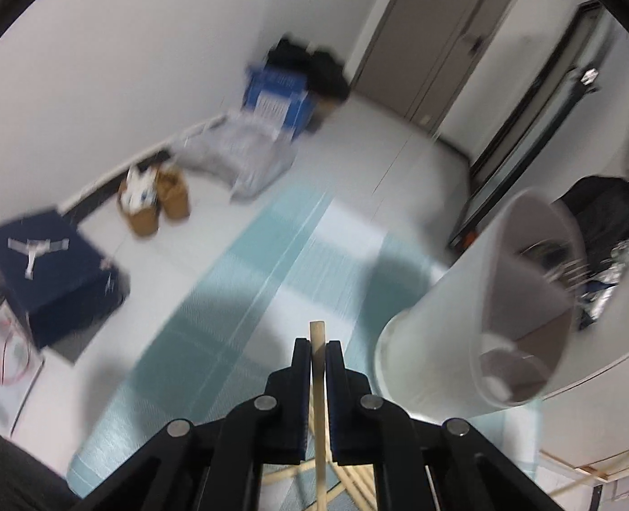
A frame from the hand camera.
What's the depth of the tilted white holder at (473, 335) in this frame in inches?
5 in.
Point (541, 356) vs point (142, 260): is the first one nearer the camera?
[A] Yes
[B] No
[A]
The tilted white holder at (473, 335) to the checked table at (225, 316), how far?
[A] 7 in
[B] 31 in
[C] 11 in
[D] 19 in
[A]
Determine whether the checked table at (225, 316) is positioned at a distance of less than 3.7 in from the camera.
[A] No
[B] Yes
[A]
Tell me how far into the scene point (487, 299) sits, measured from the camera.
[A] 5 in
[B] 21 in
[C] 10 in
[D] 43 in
[A]
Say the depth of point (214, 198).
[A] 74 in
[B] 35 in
[B]
